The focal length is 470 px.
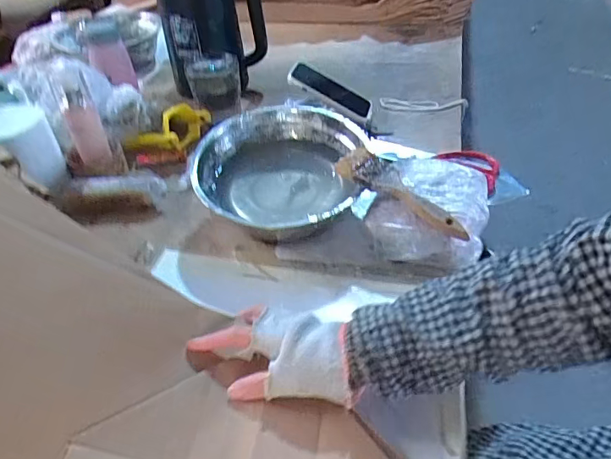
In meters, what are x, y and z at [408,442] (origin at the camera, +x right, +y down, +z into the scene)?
(0.090, 0.186, 0.415)

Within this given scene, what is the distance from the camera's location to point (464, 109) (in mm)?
859

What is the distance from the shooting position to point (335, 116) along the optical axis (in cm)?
69.4

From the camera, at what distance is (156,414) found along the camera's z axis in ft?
1.31

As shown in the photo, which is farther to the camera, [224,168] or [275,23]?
[275,23]

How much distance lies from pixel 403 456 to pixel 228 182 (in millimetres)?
404

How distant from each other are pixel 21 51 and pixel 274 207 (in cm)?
103.7

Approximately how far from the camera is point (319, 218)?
547 mm

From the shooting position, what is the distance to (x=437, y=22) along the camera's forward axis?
1.22m

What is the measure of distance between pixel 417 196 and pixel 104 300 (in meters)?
0.35

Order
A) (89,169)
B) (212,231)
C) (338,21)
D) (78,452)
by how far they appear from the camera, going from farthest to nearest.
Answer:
(338,21), (89,169), (212,231), (78,452)

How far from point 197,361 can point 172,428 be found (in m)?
0.06

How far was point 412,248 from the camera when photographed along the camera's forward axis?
1.757ft

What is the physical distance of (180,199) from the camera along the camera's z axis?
2.293 feet

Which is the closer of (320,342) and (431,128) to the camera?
(320,342)

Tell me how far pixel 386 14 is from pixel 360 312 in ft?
3.38

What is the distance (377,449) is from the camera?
39.0 centimetres

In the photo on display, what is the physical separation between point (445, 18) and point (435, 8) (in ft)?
0.14

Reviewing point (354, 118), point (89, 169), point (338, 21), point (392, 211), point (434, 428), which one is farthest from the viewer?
point (338, 21)

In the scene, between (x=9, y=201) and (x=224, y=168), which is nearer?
(x=9, y=201)

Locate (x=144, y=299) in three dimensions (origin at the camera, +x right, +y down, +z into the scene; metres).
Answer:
(-0.154, 0.067, 0.453)

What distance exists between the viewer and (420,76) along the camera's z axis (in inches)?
39.23

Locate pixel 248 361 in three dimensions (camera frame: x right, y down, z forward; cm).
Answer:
(-5.4, 12.4, 44.5)
